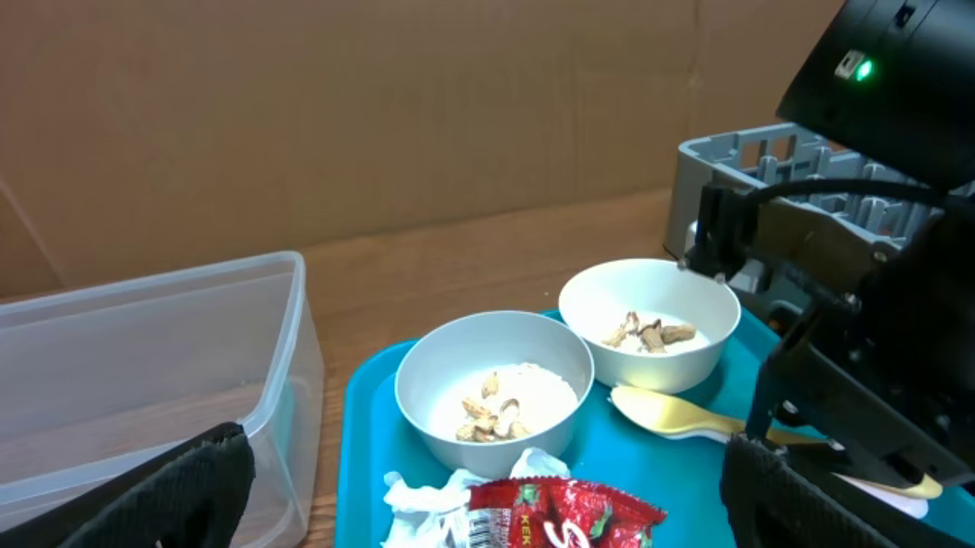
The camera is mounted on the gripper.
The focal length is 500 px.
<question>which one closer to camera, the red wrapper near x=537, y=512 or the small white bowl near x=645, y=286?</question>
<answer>The red wrapper.</answer>
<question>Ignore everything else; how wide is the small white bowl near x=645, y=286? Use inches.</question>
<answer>About 4.7 in across.</answer>
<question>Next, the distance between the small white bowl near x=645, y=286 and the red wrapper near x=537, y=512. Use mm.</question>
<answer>About 244 mm, straight-line.</answer>
